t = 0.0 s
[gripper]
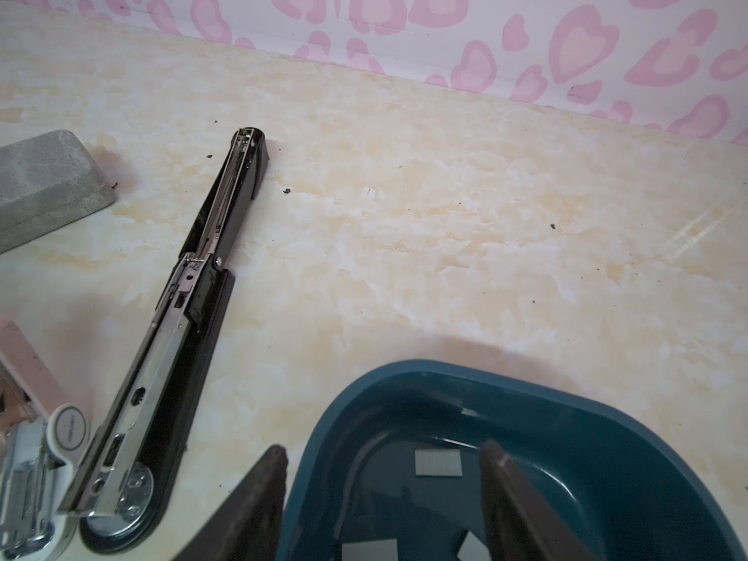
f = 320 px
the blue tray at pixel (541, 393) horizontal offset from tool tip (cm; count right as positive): 7.3
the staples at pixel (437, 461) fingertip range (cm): 10.0
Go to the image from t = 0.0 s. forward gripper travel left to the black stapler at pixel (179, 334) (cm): 8.9
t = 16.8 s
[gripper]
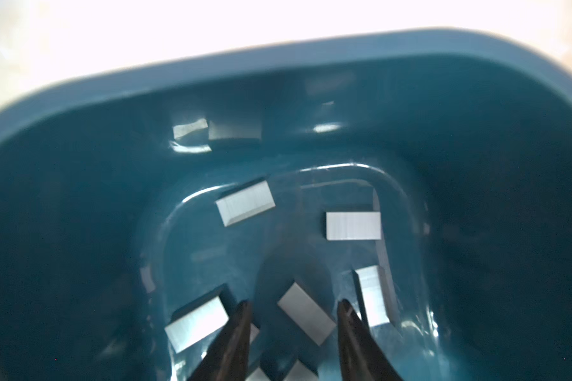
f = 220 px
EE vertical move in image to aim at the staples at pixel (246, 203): up
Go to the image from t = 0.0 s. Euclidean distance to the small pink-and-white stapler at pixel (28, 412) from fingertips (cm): 18.8
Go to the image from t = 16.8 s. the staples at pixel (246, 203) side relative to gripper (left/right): left
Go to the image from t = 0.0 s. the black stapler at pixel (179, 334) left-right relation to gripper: left
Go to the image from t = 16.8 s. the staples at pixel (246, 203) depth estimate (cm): 10.3
